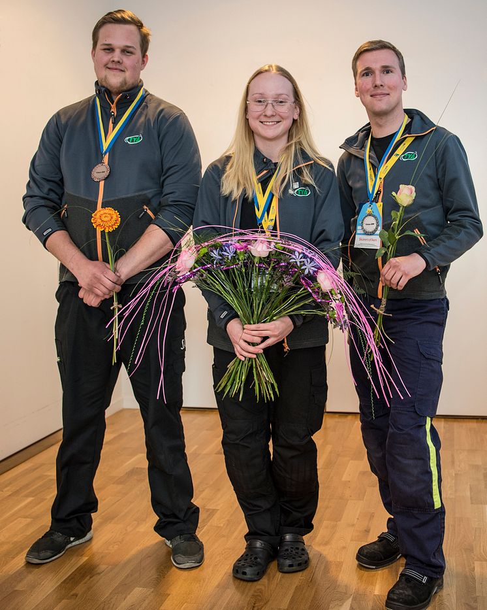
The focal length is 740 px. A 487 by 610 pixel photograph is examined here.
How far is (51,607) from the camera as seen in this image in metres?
2.56

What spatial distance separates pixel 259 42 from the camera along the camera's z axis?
525cm

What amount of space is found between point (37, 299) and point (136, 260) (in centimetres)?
203

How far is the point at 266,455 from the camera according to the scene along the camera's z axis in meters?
2.78

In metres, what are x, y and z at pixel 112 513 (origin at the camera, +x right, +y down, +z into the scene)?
(-0.61, 0.97, 3.43)

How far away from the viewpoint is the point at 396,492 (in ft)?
8.46

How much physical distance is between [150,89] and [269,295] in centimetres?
337

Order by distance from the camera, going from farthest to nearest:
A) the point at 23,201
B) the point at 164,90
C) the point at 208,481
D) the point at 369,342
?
the point at 164,90
the point at 208,481
the point at 23,201
the point at 369,342

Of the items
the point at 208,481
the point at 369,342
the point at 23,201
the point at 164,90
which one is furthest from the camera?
the point at 164,90

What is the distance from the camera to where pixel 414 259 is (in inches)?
98.8

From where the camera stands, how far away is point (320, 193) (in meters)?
2.62

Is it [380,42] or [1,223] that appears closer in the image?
[380,42]

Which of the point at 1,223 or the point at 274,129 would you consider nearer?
the point at 274,129

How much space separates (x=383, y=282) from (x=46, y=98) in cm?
296

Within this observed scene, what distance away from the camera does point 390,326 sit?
8.82ft

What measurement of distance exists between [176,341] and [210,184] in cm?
66

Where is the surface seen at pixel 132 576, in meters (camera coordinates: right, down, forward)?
(-0.42, 1.02, 2.79)

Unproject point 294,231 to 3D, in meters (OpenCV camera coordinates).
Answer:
(0.18, -0.26, 2.62)

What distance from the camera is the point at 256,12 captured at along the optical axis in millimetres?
5234

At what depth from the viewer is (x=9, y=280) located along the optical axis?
435 cm

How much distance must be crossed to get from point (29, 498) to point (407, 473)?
2010 millimetres

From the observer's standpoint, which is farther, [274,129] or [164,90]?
[164,90]

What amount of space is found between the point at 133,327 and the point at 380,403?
101 cm
